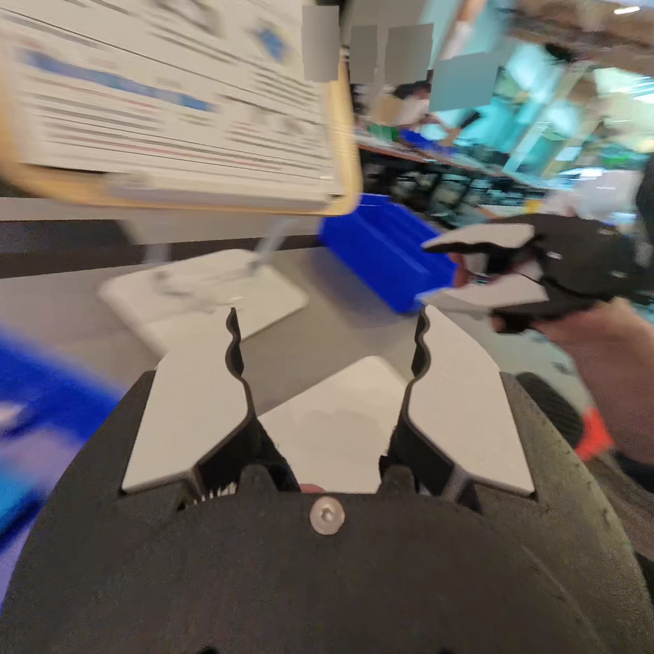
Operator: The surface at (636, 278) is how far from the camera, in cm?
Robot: About 20.4 cm from the camera.
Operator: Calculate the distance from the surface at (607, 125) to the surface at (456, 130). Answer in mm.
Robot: ~4189 mm
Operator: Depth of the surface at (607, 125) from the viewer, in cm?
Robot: Around 485.6 cm.
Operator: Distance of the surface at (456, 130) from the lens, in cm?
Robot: Around 305.0 cm.
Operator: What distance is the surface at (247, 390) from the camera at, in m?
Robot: The camera is 0.079 m from the surface at (247, 390).
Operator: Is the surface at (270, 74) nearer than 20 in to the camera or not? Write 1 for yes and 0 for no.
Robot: 1
